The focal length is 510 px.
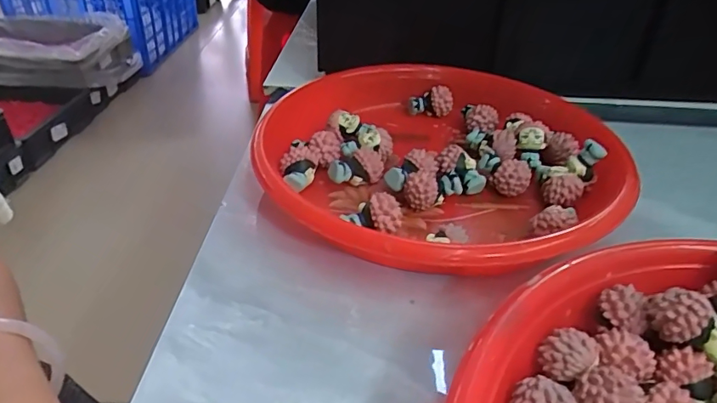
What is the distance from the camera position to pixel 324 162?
0.287m

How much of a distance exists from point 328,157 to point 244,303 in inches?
4.10

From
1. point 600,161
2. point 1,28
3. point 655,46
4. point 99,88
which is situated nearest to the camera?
point 600,161

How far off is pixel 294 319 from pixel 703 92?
0.362 m

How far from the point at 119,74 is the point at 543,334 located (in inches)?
98.72

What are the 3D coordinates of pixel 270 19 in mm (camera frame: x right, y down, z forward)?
(-299, -617, 1740)

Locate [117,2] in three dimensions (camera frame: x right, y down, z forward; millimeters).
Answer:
(-1116, -923, 2370)

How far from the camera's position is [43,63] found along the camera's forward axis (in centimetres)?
203.7

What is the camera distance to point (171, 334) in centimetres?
19.8

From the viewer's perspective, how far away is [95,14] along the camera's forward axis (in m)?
2.292

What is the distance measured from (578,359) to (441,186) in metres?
0.115

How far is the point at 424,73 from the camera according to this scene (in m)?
0.357

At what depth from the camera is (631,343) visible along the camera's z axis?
0.177 metres

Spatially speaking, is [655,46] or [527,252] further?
[655,46]

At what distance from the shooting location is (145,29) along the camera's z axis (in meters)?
2.534

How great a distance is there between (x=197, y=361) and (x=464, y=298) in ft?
0.365

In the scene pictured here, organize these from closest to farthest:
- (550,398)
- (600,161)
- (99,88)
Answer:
(550,398), (600,161), (99,88)

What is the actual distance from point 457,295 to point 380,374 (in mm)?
55

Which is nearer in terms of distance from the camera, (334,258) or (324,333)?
(324,333)

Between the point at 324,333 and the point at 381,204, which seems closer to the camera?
the point at 324,333

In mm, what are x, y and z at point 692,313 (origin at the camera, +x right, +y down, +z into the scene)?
(112, 37, 171)

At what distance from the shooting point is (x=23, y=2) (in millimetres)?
2366

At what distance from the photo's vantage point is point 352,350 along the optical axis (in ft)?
0.640
